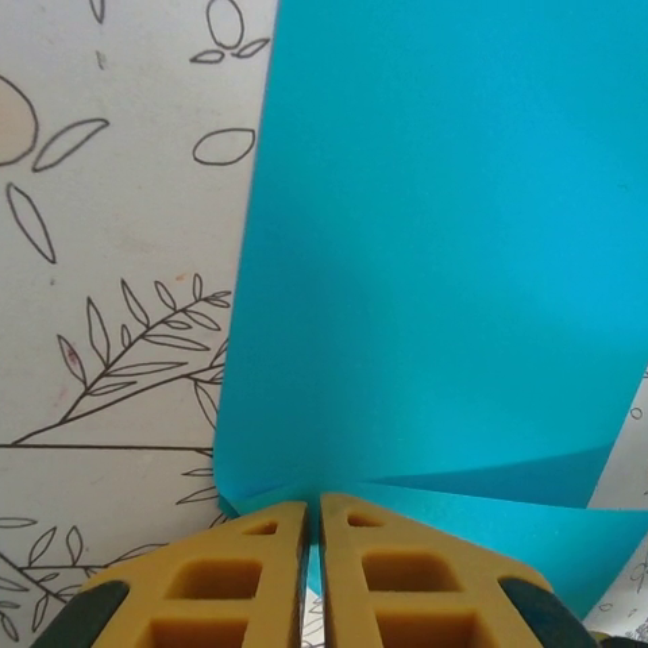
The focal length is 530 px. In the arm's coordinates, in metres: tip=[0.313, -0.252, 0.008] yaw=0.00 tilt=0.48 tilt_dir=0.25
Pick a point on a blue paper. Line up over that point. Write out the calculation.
Blue paper: at (578, 547)
Where the gripper would land: (308, 518)
Gap right in the image ≈ 0.070 m
Gap up in the image ≈ -0.031 m
Image right, in the arm's axes = (cos(yaw), sin(yaw)) = (cos(0.00), sin(0.00)) = (1.000, 0.000)
Image up, in the arm's axes = (-sin(yaw), cos(yaw)) = (0.000, 1.000)
Move = gap right × image right + gap up × image up = 0.070 × (1.000, 0.000) + (-0.031) × (0.000, 1.000) = (0.070, -0.031) m
Target = tip + move = (0.313, -0.252) + (0.070, -0.031) = (0.383, -0.283) m
Length of the move = √(0.070² + (-0.031)²) = 0.077 m
Lined up before the move (within 0.02 m)? 0.077 ≥ 0.02, so no
